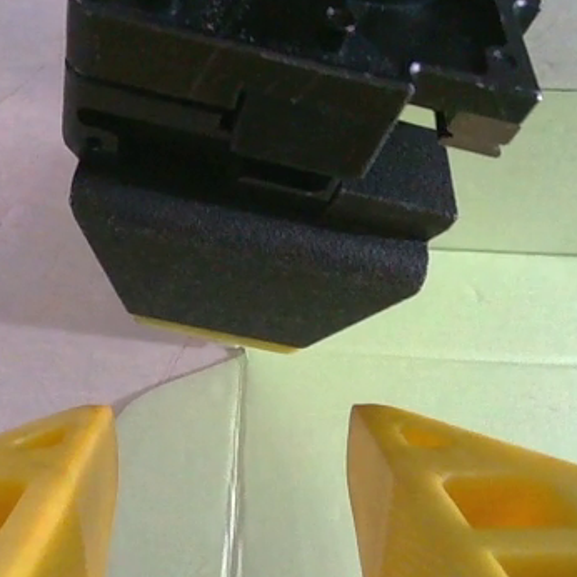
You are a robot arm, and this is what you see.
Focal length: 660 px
### hmm, the box near x=569, y=342... left of my hand or right? Answer in a sentence.
From the hand's current position, the box near x=569, y=342 is to the right.

### What's the depth to the box near x=569, y=342? Answer in a sentence.
Measured from the camera, the box near x=569, y=342 is 0.196 m away.

